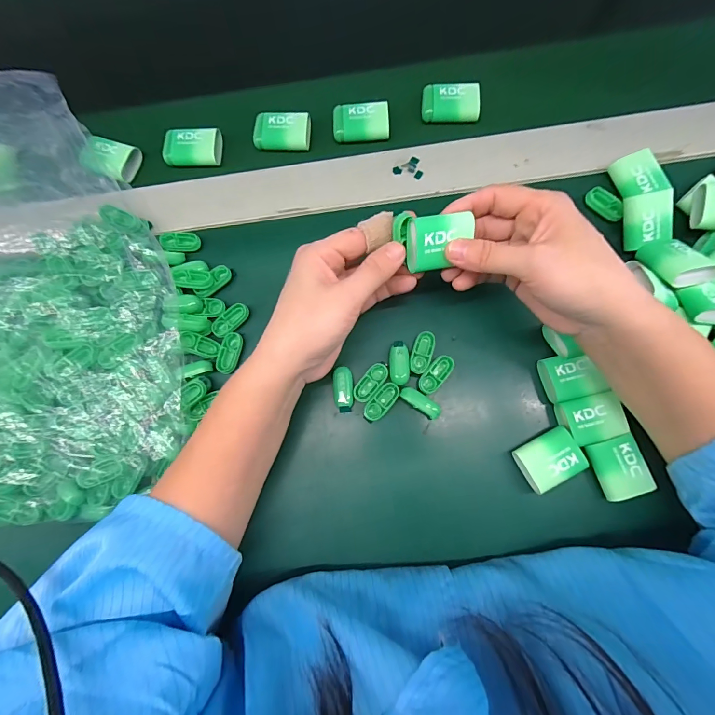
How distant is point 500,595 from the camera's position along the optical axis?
0.231 m

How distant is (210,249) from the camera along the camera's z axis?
0.325 m

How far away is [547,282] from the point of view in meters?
0.214

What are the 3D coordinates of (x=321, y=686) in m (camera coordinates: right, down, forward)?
(-0.018, 0.165, 0.185)

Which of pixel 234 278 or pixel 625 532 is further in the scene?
pixel 234 278

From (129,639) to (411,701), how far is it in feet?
0.464

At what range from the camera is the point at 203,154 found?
0.335 meters

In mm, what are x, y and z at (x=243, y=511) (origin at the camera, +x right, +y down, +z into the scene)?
(-78, 106, 253)

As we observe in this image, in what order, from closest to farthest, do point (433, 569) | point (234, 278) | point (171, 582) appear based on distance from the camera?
1. point (171, 582)
2. point (433, 569)
3. point (234, 278)

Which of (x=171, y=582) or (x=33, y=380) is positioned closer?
(x=171, y=582)

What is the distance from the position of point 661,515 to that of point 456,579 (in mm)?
149

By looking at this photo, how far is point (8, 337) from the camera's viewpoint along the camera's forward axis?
0.932 ft

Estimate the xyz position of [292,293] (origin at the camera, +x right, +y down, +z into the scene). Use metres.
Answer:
(-0.040, -0.039, 0.224)

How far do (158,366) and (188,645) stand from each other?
178 mm

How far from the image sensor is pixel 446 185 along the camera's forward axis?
0.326 meters

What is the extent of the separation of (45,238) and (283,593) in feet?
0.964

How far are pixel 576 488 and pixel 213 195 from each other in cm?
39.4

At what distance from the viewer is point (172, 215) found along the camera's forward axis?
0.335 m

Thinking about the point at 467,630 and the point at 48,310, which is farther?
the point at 48,310

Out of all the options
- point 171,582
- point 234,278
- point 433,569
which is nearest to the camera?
point 171,582

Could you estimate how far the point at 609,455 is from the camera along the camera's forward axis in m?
0.267

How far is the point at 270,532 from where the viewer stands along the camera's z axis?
0.901 ft

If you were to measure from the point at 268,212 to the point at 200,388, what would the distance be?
0.167 meters
